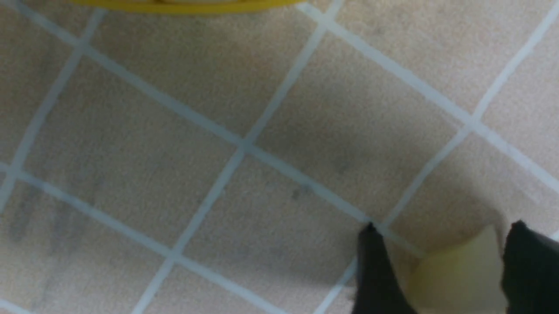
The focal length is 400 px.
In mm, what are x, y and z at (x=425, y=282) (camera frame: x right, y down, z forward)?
(43, 37, 125)

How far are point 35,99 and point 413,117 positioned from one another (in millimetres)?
105

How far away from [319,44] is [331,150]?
0.030 metres

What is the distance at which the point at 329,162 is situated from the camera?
11.7 centimetres

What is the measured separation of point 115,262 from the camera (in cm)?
12.0

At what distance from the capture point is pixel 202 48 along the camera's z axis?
0.348 feet

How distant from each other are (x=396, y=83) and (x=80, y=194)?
96mm

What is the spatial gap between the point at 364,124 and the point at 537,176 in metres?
0.058

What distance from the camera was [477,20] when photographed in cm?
10.9

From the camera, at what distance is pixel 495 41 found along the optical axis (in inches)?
4.37

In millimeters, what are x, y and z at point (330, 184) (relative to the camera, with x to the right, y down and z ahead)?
(13, 6, 119)

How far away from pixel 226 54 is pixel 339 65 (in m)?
0.031

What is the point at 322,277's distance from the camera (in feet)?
0.416

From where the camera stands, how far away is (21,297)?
12.1 centimetres

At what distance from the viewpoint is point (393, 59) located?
0.110 m

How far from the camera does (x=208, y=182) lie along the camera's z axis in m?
0.116

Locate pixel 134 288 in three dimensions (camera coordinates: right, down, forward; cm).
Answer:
(-4.7, 3.8, 12.3)

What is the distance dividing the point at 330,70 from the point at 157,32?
4.7 centimetres
